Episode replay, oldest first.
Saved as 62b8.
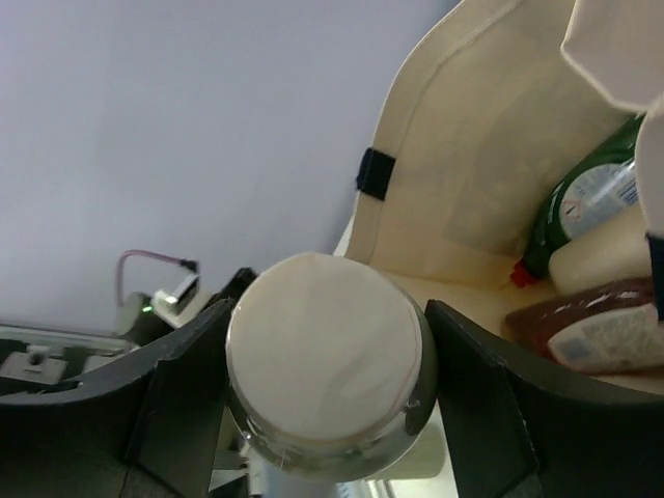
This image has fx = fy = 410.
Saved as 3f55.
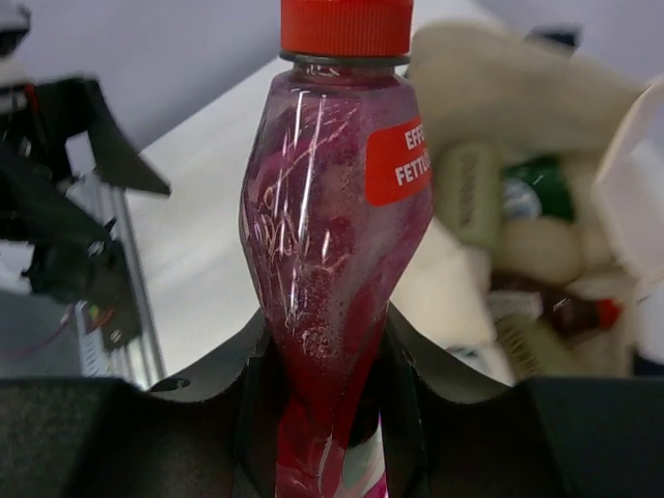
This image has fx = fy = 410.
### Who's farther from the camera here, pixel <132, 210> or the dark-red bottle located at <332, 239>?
pixel <132, 210>

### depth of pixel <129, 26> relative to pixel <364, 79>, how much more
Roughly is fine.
58 centimetres

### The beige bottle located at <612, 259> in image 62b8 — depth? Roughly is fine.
32 centimetres

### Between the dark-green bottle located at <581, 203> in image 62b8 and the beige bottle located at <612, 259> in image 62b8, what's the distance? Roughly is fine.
7 centimetres

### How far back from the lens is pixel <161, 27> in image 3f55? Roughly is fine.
67 centimetres

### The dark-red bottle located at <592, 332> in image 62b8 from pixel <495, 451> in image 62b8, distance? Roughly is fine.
27 centimetres

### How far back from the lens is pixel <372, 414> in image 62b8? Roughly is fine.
10 centimetres

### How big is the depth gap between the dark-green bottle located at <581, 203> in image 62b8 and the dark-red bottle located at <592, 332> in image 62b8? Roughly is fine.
6 centimetres

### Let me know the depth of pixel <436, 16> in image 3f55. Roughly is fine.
69 centimetres

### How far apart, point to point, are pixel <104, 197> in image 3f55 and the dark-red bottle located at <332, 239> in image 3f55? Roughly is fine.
85 centimetres

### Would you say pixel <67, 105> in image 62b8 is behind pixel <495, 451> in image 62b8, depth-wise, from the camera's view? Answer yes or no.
yes

